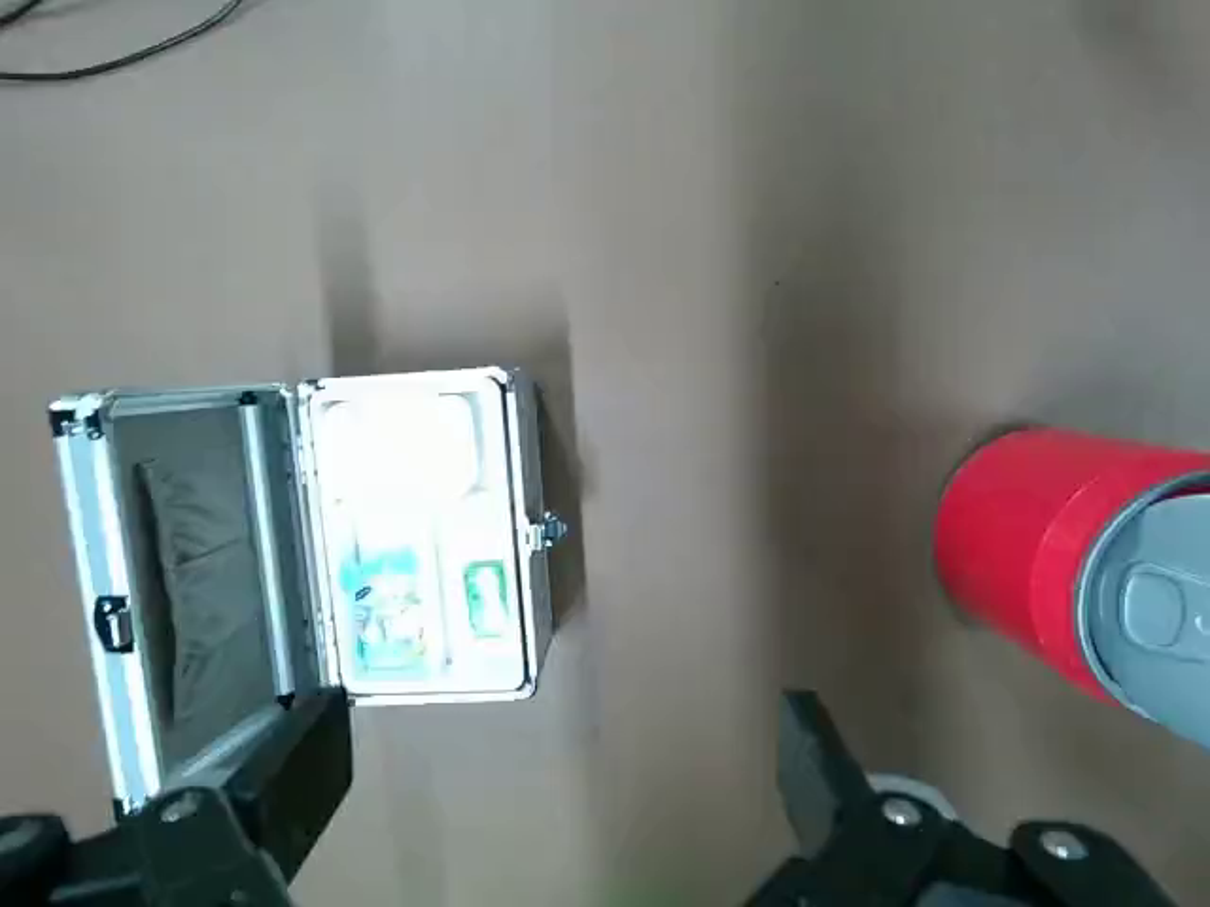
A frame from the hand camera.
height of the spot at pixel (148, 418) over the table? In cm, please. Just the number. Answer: 22.5
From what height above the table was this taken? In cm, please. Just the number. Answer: 64.9
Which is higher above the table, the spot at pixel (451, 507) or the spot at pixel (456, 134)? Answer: spot at pixel (451, 507)
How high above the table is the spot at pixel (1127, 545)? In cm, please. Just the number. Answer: 19.8
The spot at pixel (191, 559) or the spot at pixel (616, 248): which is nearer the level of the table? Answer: spot at pixel (616, 248)
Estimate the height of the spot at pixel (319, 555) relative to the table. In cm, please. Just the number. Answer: 11.3
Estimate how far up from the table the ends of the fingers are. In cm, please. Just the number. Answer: 50.1
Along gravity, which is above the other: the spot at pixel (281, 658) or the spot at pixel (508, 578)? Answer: spot at pixel (281, 658)
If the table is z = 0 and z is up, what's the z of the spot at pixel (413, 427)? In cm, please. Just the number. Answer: 11.2
